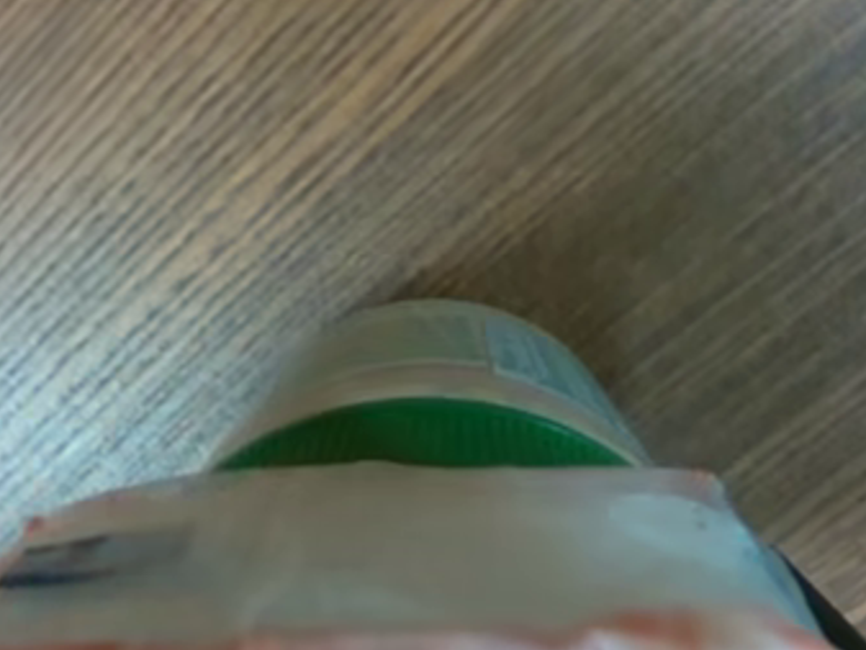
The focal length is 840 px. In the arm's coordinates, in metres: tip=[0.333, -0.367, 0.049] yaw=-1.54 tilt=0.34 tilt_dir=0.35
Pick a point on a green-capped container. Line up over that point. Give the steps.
Green-capped container: at (430, 384)
Where the gripper would land: (476, 453)
Error right in the picture ≈ -0.002 m
Error up in the picture ≈ 0.023 m
Picture right, in the arm's axes = (cos(yaw), sin(yaw)) = (cos(-1.54), sin(-1.54)) = (0.031, -1.000)
Picture up, in the arm's axes = (-sin(yaw), cos(yaw)) = (1.000, 0.031)
Move = error right × picture right + error up × picture up = -0.002 × (0.031, -1.000) + 0.023 × (1.000, 0.031) = (0.023, 0.003) m
Goal = tip + move = (0.333, -0.367) + (0.023, 0.003) = (0.356, -0.364) m
Distance to move = √(0.023² + 0.003²) = 0.023 m
Lined up to begin with (within 0.02 m)? 0.023 ≥ 0.02, so no
